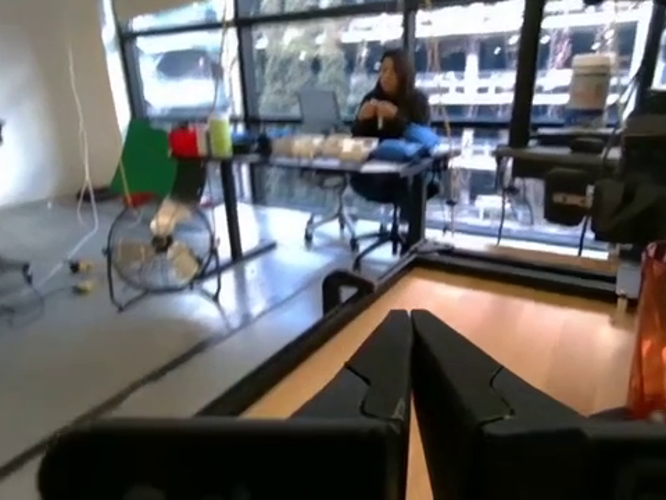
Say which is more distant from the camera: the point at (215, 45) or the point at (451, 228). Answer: point at (215, 45)
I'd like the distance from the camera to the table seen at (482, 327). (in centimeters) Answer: 56
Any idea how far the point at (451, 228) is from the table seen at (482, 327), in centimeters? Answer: 286
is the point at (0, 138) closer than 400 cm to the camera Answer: yes
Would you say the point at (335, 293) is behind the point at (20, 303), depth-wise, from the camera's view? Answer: no
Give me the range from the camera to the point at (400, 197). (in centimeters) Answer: 250
